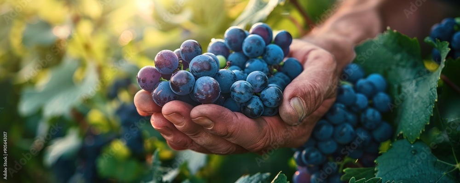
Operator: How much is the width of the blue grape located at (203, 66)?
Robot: about 2.1 cm
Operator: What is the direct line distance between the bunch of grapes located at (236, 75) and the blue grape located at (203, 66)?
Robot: about 3.7 cm
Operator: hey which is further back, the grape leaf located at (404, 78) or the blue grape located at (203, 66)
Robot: the grape leaf
